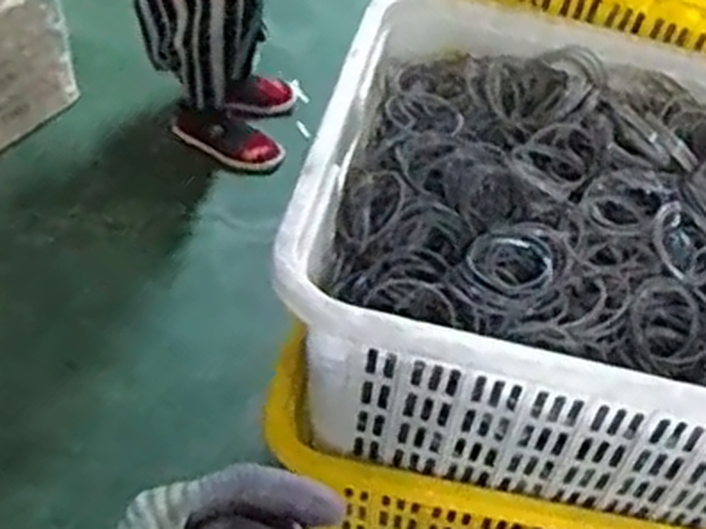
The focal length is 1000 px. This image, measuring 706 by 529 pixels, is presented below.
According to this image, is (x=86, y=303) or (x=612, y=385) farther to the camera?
(x=86, y=303)

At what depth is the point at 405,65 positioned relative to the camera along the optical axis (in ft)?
4.156

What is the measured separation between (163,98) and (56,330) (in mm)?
628

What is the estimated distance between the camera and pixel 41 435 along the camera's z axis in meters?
1.764

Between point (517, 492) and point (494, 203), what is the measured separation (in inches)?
13.22

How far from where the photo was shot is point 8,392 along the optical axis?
1.851 m

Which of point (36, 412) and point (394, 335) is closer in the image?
point (394, 335)

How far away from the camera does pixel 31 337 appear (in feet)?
6.342

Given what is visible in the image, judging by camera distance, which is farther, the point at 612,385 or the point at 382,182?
the point at 382,182

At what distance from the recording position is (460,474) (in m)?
1.137

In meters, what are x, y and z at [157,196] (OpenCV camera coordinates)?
(-0.381, -0.134, 2.131)

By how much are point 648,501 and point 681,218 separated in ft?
1.056

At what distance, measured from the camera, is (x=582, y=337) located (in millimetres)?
1016

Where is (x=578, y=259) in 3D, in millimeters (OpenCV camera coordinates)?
(245, -6, 1057)

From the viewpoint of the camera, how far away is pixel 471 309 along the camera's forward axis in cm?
103.6

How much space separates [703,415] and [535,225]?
11.06 inches

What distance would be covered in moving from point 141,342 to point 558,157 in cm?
98.1

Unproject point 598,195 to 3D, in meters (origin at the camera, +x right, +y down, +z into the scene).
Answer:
(0.279, -0.079, 1.108)

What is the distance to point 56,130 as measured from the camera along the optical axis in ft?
7.538

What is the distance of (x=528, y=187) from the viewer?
1125 millimetres

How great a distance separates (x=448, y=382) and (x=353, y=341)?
4.05 inches

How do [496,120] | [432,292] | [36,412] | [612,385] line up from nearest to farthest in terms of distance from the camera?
[612,385] < [432,292] < [496,120] < [36,412]

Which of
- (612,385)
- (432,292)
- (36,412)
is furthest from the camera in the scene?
(36,412)
